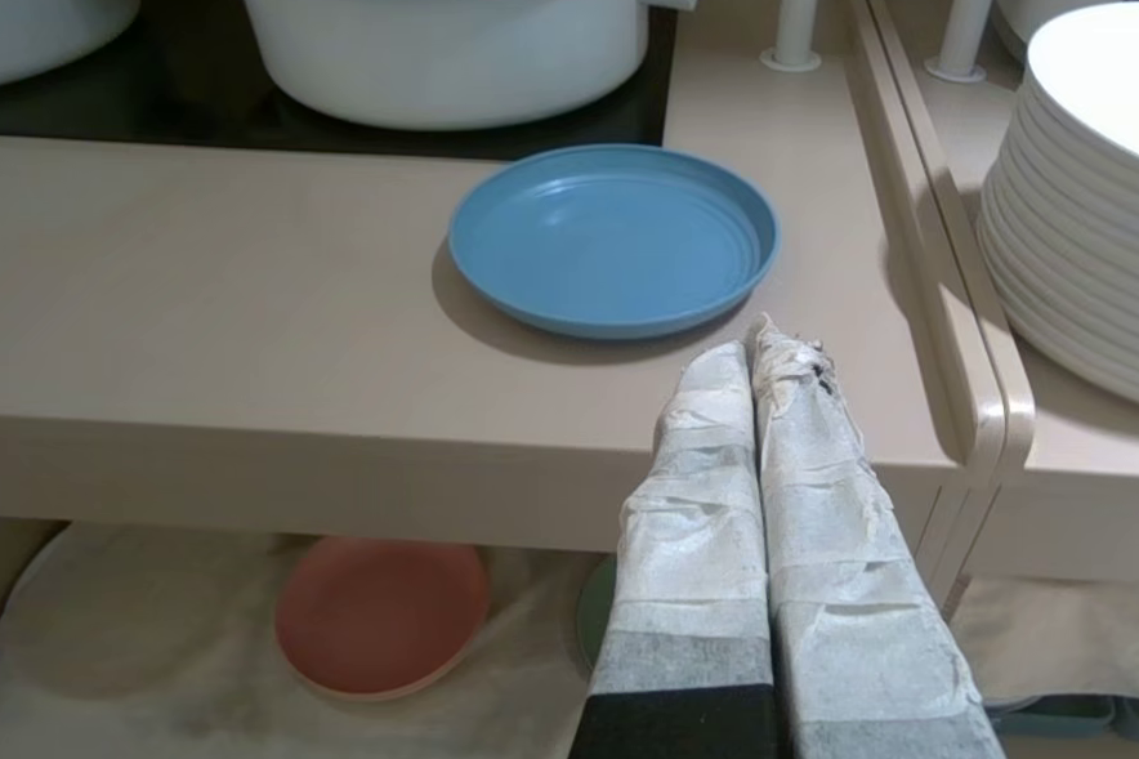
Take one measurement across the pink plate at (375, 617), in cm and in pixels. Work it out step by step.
Real span ≈ 19.2 cm
Opposite edges: (276, 613), (483, 623)
Apparent span = √((483 − 276)² + (623 − 613)²) = 207 px
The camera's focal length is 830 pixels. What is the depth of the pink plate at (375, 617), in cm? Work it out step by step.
Distance = focal length × real span ÷ apparent span = 830 × 19.2 ÷ 207 = 77.0 cm
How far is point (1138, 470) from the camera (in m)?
0.404
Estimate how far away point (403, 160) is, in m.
0.576
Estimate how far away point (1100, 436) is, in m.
0.419
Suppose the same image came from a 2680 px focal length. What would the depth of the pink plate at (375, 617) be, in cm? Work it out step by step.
Distance = focal length × real span ÷ apparent span = 2680 × 19.2 ÷ 207 = 248.6 cm
